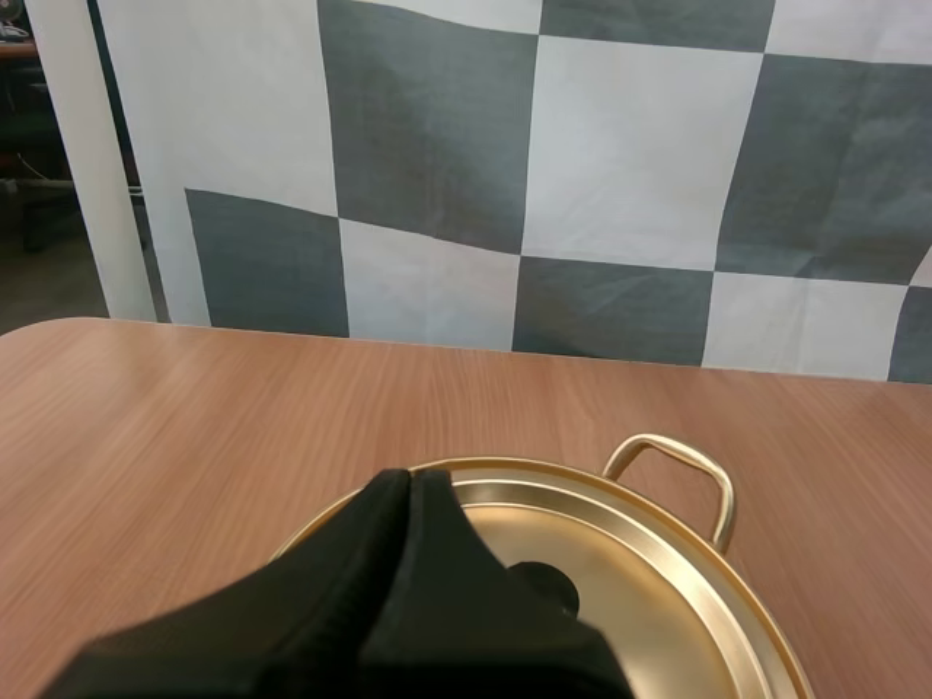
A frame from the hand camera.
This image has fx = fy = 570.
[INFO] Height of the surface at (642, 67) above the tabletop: 8.4 in
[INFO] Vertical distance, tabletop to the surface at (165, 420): 0.0 in
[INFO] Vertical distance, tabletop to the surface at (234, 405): 0.0 in
